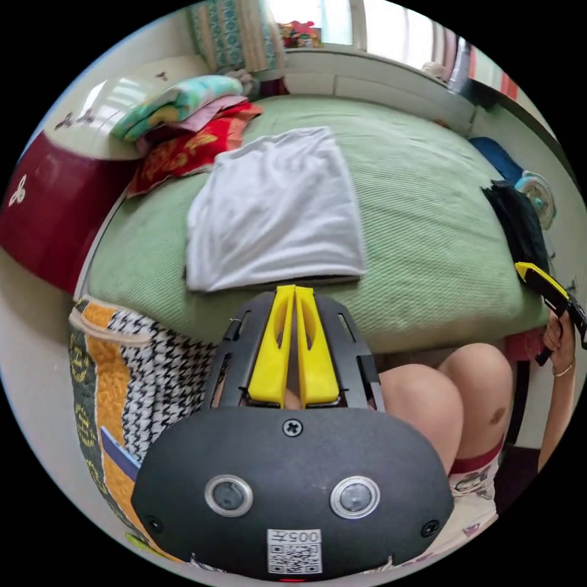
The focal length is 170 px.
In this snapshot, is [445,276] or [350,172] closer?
[445,276]

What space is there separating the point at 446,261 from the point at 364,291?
0.792 ft

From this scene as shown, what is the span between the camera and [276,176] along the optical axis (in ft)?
1.053

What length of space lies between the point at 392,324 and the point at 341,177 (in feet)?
1.102

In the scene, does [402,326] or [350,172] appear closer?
[402,326]

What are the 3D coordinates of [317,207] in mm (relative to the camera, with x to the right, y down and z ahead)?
(43, -181, 317)

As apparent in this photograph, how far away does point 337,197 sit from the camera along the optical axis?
31.6 cm

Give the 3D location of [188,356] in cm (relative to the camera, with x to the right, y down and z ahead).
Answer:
(-28.4, 15.6, 38.4)

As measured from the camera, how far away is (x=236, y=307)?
0.316 metres

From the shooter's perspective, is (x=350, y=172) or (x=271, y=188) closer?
(x=271, y=188)

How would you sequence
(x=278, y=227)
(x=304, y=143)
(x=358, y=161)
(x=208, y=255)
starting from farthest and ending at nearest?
(x=358, y=161), (x=304, y=143), (x=278, y=227), (x=208, y=255)

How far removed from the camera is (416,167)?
1.341 feet

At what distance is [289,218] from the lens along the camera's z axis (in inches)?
12.37

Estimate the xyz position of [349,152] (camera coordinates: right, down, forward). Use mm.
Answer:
(176, -475, 429)

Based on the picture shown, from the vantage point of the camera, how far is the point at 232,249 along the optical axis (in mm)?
289

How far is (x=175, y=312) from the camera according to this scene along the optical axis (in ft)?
1.026

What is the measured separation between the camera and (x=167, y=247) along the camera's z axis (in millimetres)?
353

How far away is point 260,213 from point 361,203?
0.237m

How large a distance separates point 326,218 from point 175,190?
54.2 cm

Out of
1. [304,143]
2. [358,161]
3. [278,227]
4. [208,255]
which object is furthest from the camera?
[358,161]

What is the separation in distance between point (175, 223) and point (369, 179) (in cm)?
54.2

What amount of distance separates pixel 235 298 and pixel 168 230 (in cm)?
30.4

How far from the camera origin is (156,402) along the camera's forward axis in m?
0.300
